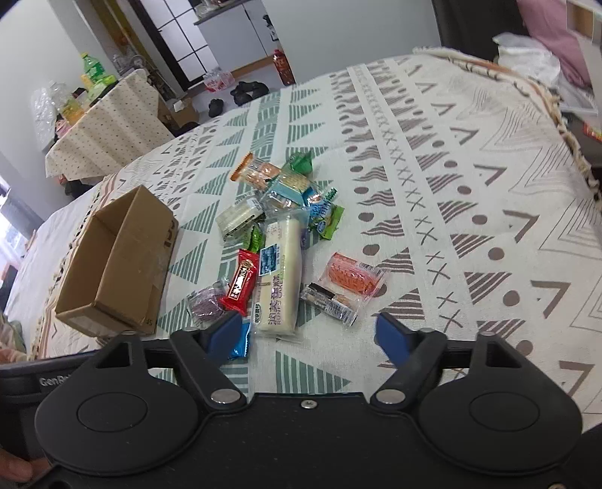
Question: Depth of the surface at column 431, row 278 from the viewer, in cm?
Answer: The depth is 23.4 centimeters.

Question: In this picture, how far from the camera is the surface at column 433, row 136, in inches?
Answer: Somewhere near 13.3 inches.

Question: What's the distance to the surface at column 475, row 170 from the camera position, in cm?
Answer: Maybe 28.1 centimeters.

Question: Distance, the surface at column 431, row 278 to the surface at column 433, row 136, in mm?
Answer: Straight line: 217 millimeters.

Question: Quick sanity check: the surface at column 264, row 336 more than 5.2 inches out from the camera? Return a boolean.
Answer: True

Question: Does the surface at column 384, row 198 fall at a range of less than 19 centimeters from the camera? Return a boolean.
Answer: False

